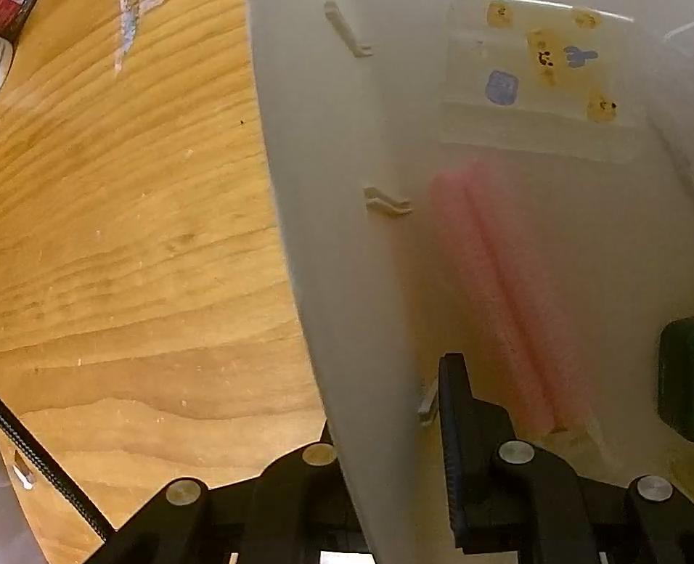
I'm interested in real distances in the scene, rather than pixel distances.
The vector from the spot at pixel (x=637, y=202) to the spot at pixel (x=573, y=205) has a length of 2.5cm.
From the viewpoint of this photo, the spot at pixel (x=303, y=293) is 7.6cm away.
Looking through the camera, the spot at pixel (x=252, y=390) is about 19.4cm away.
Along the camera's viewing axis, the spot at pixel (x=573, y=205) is 13.7cm out.
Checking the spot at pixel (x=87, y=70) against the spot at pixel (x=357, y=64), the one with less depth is the spot at pixel (x=357, y=64).
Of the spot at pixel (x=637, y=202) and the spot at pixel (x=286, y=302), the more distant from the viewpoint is the spot at pixel (x=286, y=302).
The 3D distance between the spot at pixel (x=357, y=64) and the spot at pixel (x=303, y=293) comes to 10.8cm.
